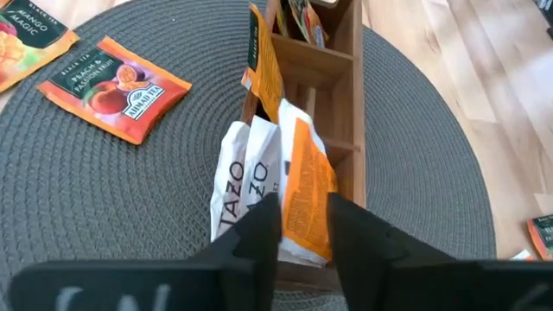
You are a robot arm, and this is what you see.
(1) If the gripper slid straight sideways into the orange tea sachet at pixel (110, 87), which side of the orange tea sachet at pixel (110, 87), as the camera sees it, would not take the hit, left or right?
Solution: left
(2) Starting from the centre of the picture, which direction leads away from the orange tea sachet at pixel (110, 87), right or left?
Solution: right
